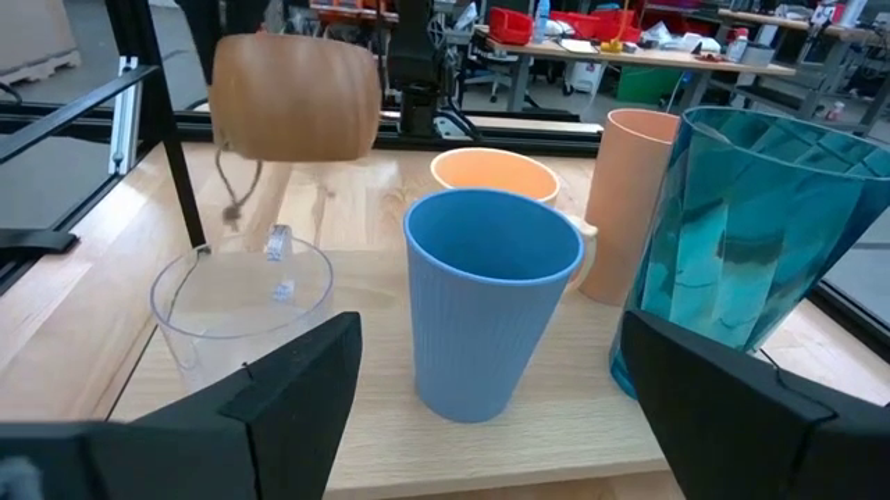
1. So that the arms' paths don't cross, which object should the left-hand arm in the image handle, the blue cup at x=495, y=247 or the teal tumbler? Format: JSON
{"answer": "the blue cup"}
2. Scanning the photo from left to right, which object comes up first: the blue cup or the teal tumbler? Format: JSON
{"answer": "the blue cup"}
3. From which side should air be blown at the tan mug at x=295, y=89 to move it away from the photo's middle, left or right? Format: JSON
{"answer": "right"}
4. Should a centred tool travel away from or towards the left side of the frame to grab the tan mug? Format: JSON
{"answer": "towards"}
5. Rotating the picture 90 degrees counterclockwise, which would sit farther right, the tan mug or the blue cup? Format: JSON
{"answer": "the blue cup"}
